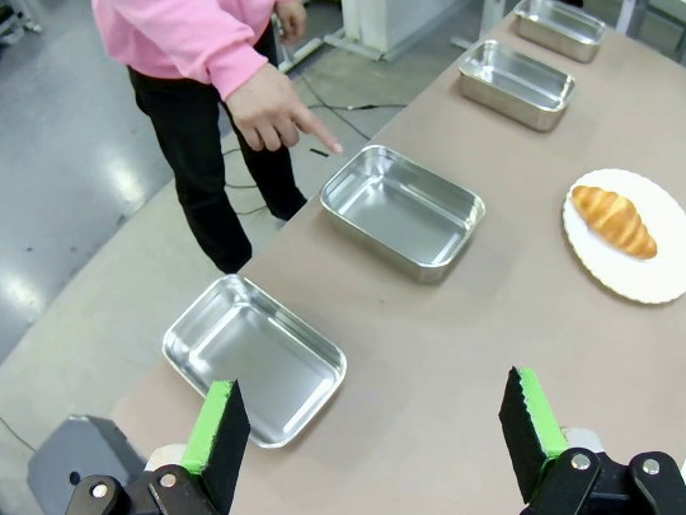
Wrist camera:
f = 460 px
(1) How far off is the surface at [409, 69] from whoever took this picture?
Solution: Somewhere near 219.8 centimetres.
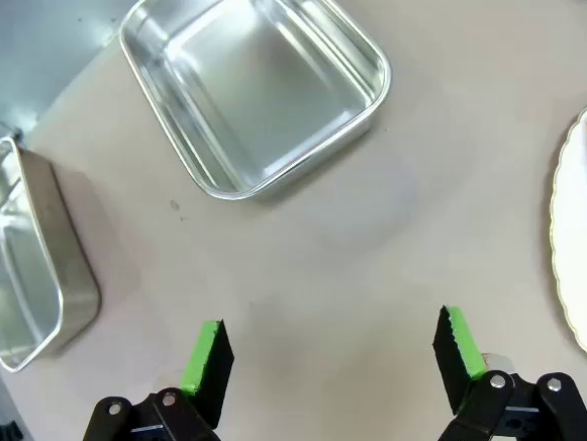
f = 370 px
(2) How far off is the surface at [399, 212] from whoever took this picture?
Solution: Somewhere near 23.3 centimetres.
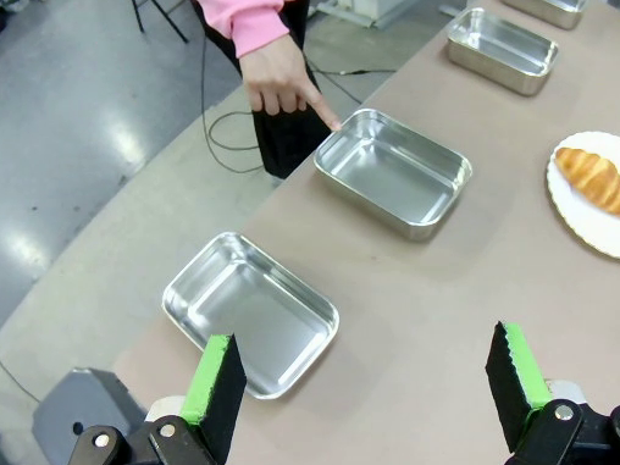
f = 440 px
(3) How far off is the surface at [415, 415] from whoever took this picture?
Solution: Somewhere near 44.7 centimetres.
